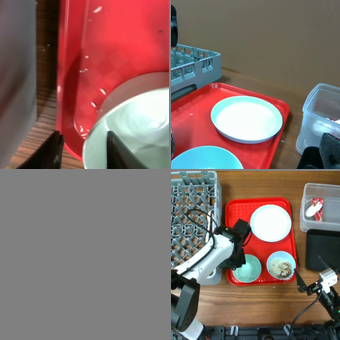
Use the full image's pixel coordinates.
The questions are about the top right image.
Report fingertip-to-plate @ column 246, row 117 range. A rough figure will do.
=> 33 centimetres in a straight line.
